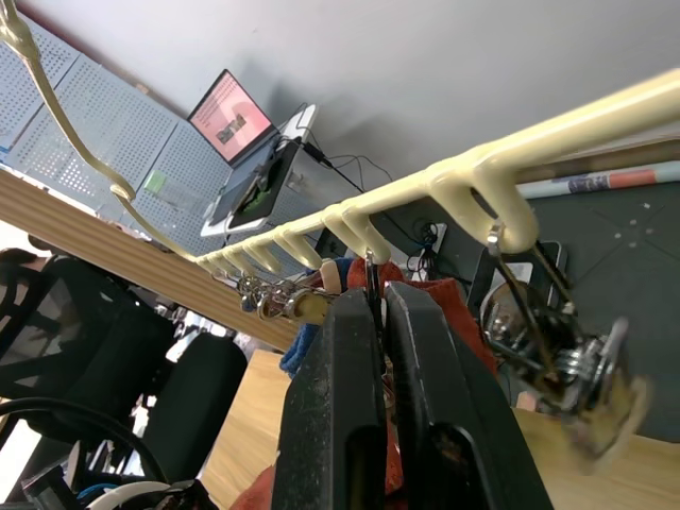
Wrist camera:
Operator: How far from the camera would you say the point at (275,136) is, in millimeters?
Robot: 1317 millimeters
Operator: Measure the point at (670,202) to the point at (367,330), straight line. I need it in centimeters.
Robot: 119.5 centimeters
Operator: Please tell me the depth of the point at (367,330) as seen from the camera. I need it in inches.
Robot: 3.0 inches
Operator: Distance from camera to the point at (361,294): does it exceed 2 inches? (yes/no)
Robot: yes
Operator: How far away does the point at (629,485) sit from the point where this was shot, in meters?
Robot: 0.254 meters
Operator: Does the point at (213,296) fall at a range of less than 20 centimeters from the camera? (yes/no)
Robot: no
